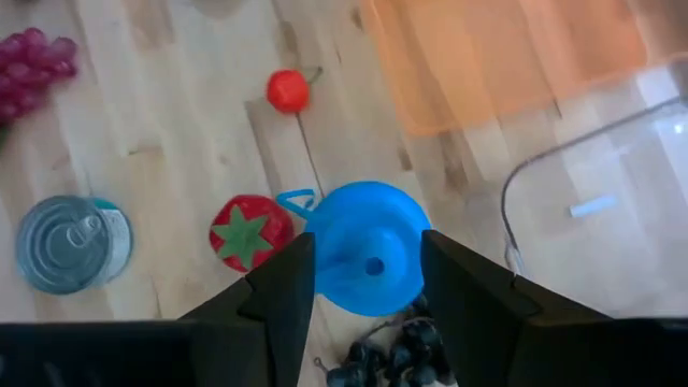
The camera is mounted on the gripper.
How should I move — left/right, up/down — so the gripper aims at the small red fruit at (287,84) (inches)? Use signs: + is right and up.
(-2.3, +1.4)
Determine how far the end effector tips are from the tomato at (252,229). Use inches.
6.8
Along the gripper's forward direction, how far do the fingertips have left to the small red fruit at (287,84) (inches)?
8.5
